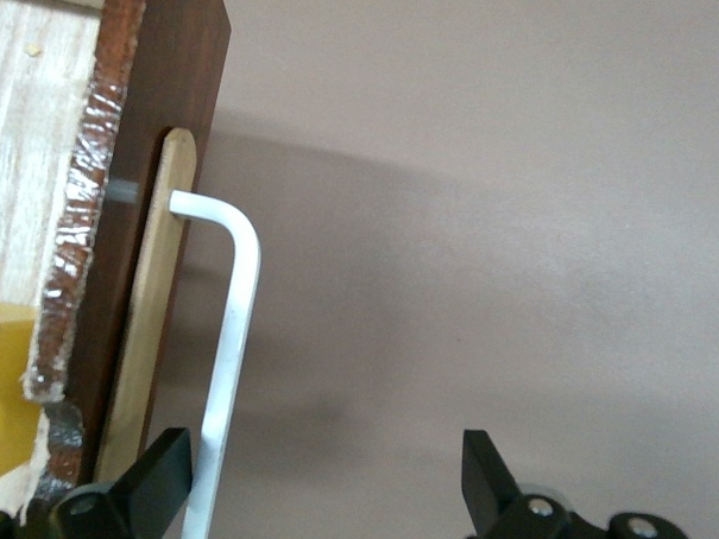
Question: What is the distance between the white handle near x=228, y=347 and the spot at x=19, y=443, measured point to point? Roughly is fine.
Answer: 7 cm

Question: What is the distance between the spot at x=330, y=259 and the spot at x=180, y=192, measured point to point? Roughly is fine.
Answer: 16 cm

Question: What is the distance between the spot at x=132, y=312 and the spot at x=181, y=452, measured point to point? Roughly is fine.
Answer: 5 cm

